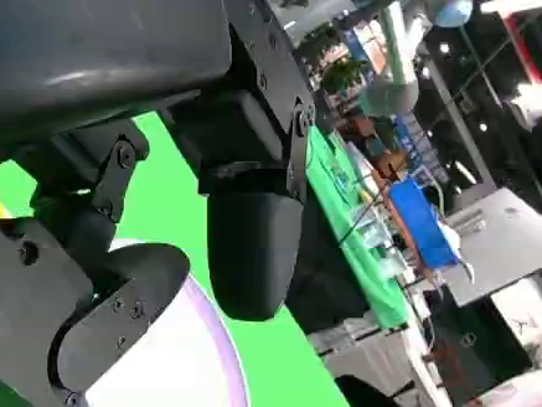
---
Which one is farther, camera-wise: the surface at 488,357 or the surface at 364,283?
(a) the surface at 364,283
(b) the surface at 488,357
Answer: b
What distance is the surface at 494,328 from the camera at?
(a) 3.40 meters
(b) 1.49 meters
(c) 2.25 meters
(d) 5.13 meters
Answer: b
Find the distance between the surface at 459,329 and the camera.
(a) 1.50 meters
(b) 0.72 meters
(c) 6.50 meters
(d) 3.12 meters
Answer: a
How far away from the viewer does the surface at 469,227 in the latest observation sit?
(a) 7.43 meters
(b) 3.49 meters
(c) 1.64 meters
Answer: c
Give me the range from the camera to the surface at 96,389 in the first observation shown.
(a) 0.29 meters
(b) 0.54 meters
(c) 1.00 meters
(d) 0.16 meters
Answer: a
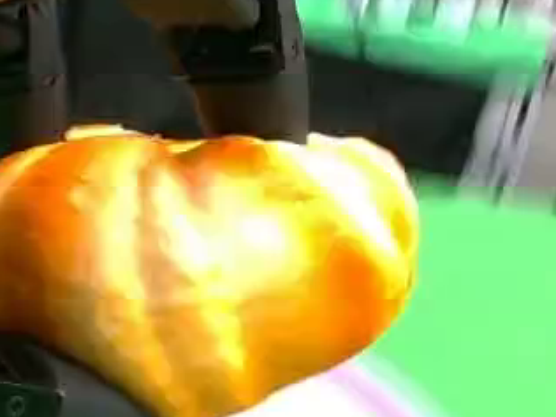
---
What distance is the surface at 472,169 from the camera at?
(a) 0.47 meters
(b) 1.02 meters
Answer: b
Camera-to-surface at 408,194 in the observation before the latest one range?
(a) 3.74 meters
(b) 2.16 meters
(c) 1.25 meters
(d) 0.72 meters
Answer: c
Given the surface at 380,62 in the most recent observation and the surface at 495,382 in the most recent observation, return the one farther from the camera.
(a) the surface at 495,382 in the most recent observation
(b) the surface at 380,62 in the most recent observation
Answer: b
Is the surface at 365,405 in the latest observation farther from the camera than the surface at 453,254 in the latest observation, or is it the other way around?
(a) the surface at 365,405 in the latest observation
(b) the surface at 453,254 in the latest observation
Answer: b
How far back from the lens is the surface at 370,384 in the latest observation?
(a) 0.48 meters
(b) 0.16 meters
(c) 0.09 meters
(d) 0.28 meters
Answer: d
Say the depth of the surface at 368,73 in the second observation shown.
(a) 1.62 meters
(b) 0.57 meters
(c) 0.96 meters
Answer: c
